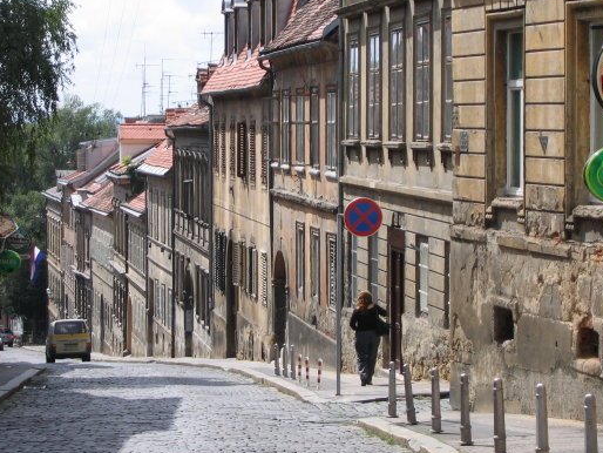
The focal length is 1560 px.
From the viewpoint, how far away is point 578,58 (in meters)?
16.9

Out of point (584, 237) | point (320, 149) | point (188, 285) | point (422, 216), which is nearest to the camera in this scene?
point (584, 237)

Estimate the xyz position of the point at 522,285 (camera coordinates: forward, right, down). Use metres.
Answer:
(18.21, 2.59, 0.69)

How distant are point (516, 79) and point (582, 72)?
200 cm

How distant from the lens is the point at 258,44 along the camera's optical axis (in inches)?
1799

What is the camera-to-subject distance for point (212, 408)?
22.4m

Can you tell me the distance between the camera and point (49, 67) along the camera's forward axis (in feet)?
116

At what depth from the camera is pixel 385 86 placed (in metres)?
28.1

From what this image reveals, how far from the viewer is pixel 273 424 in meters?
19.6

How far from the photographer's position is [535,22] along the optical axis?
1764 cm

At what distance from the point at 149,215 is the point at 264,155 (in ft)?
98.7

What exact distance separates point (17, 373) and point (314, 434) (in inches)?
655

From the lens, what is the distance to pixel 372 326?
1002 inches

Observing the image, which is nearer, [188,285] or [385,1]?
[385,1]

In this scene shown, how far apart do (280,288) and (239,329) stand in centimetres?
678

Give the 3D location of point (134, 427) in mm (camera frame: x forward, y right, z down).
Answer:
(19423, -2077, 2499)

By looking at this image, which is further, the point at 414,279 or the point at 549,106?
the point at 414,279

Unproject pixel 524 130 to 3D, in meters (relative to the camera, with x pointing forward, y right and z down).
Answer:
(18.09, 2.60, -1.11)

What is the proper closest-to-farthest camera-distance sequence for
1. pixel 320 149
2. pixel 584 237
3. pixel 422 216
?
pixel 584 237
pixel 422 216
pixel 320 149

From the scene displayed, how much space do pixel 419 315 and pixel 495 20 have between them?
8337mm

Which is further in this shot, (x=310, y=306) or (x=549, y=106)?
(x=310, y=306)

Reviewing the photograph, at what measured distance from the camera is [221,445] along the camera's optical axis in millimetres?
16736

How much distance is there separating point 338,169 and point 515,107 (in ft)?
43.1
